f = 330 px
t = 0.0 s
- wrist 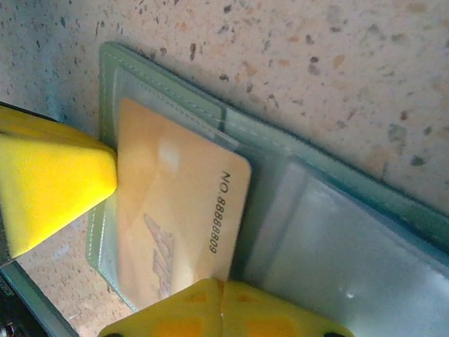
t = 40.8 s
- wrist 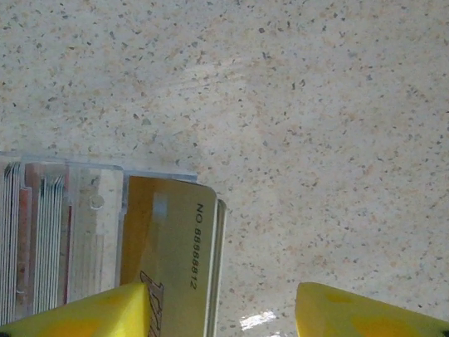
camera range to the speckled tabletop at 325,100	21.2 centimetres
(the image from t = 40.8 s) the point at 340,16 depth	21.1 centimetres
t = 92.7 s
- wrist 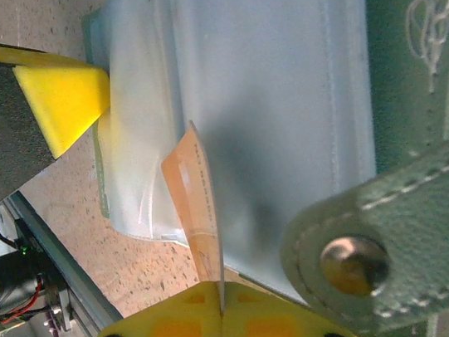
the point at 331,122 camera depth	7.3 centimetres
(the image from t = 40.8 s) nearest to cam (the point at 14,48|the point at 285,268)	the point at 14,48
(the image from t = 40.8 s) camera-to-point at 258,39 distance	20.3 centimetres
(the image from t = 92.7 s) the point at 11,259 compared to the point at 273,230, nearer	the point at 273,230
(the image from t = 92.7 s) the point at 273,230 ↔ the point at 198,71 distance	5.3 centimetres
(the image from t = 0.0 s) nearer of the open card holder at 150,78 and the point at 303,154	the point at 303,154
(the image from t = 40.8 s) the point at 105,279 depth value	19.5 centimetres
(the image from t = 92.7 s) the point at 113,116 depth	14.2 centimetres
